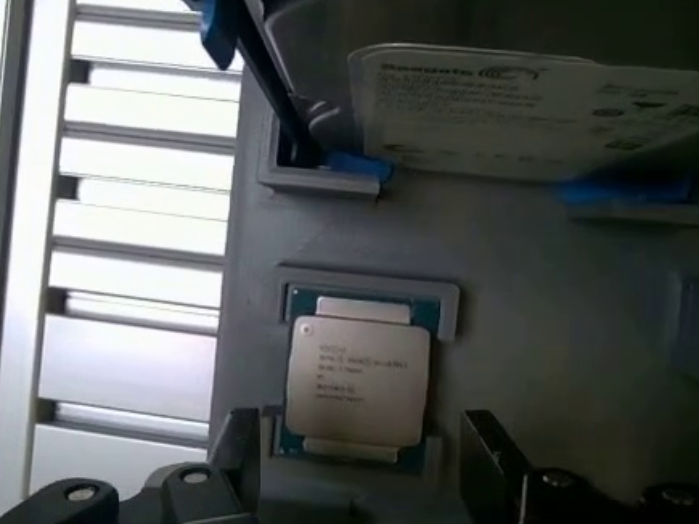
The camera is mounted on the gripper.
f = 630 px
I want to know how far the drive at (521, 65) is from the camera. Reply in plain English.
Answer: 8.6 cm from the camera.
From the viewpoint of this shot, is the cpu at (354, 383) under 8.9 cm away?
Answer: No.
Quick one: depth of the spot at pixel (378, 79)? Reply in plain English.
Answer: I'd estimate 9.9 cm.
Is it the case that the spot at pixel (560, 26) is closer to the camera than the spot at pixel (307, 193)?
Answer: Yes.
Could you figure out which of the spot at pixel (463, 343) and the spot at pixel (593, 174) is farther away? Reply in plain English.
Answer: The spot at pixel (463, 343) is further.
